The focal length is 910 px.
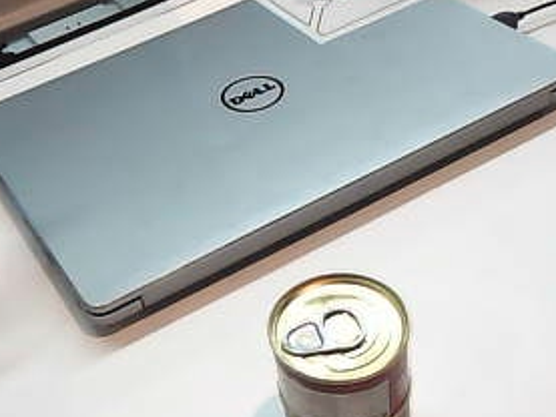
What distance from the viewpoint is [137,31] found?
0.699 m

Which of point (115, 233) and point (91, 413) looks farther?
point (115, 233)

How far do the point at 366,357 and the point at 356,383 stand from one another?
0.011 m

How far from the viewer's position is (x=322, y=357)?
13.56 inches

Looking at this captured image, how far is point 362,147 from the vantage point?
1.704 feet

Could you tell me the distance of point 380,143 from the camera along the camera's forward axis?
519 millimetres

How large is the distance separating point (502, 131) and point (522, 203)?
6.5cm

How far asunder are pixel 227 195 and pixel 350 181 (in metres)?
0.067

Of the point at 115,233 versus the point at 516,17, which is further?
the point at 516,17

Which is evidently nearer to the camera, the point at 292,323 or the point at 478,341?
the point at 292,323

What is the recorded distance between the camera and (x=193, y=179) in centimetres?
51.5

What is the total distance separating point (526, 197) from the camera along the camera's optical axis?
504mm

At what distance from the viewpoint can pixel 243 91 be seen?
1.899 feet

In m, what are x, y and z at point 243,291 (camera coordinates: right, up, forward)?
(-0.018, -0.044, 0.473)

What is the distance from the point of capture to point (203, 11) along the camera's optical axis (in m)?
0.709

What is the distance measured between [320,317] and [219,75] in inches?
10.96

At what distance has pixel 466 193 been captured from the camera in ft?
1.682

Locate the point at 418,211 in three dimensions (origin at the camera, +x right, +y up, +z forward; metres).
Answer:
(0.076, -0.002, 0.505)

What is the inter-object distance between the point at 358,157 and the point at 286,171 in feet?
0.134

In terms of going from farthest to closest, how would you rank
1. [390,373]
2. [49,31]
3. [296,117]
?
1. [49,31]
2. [296,117]
3. [390,373]

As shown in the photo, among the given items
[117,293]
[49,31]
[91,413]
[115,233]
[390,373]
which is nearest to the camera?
[390,373]

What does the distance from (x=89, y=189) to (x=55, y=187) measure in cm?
2.2

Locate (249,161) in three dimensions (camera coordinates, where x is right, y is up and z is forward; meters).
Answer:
(-0.016, 0.027, 0.522)
